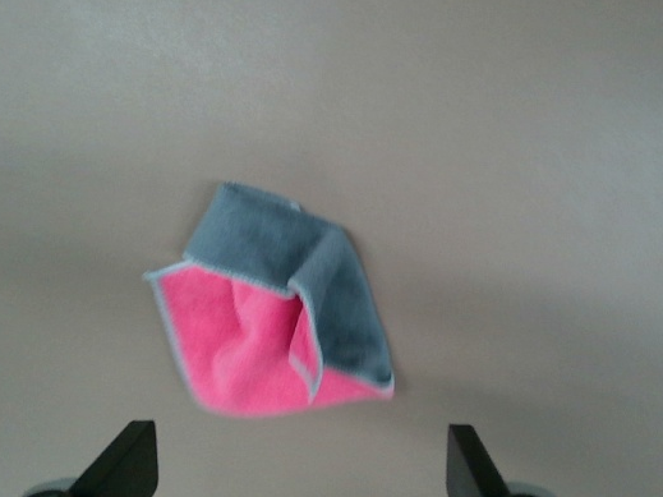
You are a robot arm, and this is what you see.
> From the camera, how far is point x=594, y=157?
34.1 cm.
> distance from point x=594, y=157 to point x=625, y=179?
2.7 cm.
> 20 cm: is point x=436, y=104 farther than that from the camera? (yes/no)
Yes.
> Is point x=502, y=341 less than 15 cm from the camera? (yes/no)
No.
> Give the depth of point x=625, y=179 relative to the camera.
34.2 cm.
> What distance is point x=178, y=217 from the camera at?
37.1 cm.
